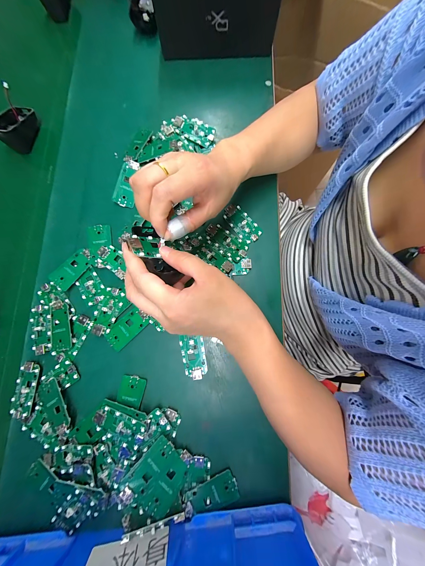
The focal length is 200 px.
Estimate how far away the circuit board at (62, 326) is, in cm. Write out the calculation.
Edge pixels: (59, 300), (60, 352)
True span ≈ 7.0 cm
Span in pixels = √((60 - 59)² + (352 - 300)²) = 52 px
Distance = focal length × true span / span in pixels = 200 × 7.0 / 52 = 26.9 cm
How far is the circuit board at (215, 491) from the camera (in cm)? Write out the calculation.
Edge pixels: (185, 503), (233, 474)
True span ≈ 6.5 cm
Span in pixels = √((233 - 185)² + (503 - 474)²) = 56 px
Distance = focal length × true span / span in pixels = 200 × 6.5 / 56 = 23.2 cm
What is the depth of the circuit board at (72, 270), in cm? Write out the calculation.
Edge pixels: (88, 250), (55, 285)
True span ≈ 6.8 cm
Span in pixels = √((88 - 55)² + (285 - 250)²) = 48 px
Distance = focal length × true span / span in pixels = 200 × 6.8 / 48 = 28.3 cm
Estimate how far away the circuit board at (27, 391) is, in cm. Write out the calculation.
Edge pixels: (32, 361), (18, 420)
True span ≈ 7.7 cm
Span in pixels = √((32 - 18)² + (420 - 361)²) = 61 px
Distance = focal length × true span / span in pixels = 200 × 7.7 / 61 = 25.2 cm
